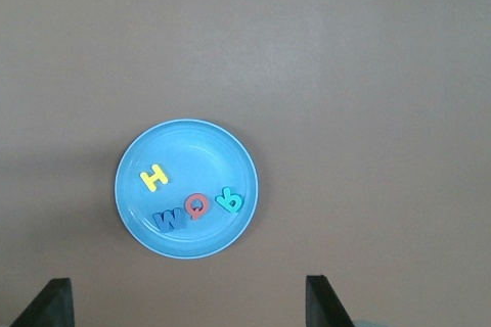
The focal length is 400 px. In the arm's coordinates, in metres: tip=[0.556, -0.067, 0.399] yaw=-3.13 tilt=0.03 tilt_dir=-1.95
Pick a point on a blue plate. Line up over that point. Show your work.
Blue plate: at (193, 158)
Spot straight below the gripper: (203, 154)
Error right in the picture: about -0.013 m
Error up in the picture: about -0.006 m
Picture right, in the arm's axes = (cos(yaw), sin(yaw)) = (cos(-3.13), sin(-3.13)) = (-1.000, -0.012)
Picture up, in the arm's axes = (-sin(yaw), cos(yaw)) = (0.012, -1.000)
Move = error right * picture right + error up * picture up = -0.013 * (-1.000, -0.012) + (-0.006) * (0.012, -1.000) = (0.013, 0.006) m
Target = tip + move = (0.556, -0.067) + (0.013, 0.006) = (0.569, -0.061) m
Length of the move = sqrt(0.013^2 + 0.006^2) = 0.014 m
Lined up to begin with (within 0.02 m)? 0.014 < 0.02, so yes
